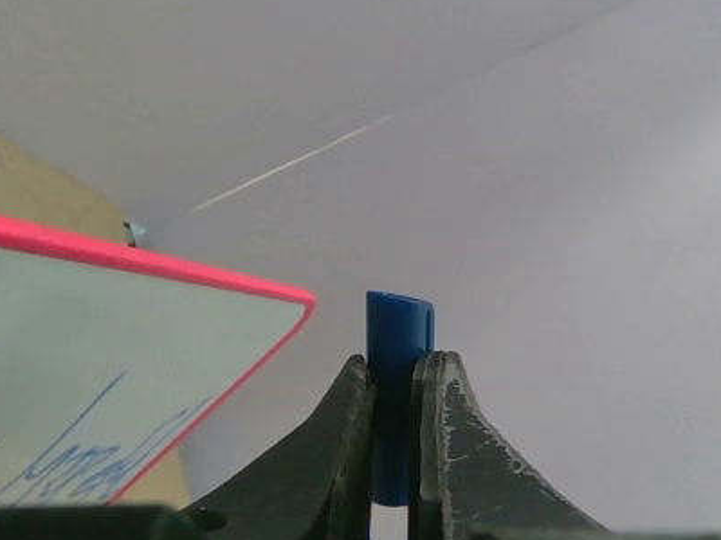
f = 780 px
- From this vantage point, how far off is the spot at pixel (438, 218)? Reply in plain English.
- Around 87.8 centimetres.
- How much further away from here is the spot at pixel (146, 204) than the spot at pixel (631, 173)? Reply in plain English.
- About 13.5 centimetres.
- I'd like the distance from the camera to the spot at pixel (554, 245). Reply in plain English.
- Estimated at 82.0 centimetres.
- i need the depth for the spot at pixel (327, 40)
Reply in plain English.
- The camera is 79.1 centimetres from the spot at pixel (327, 40).
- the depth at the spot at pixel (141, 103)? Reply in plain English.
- Depth: 79.4 centimetres.
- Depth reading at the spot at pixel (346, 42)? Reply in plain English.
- The depth is 80.2 centimetres.
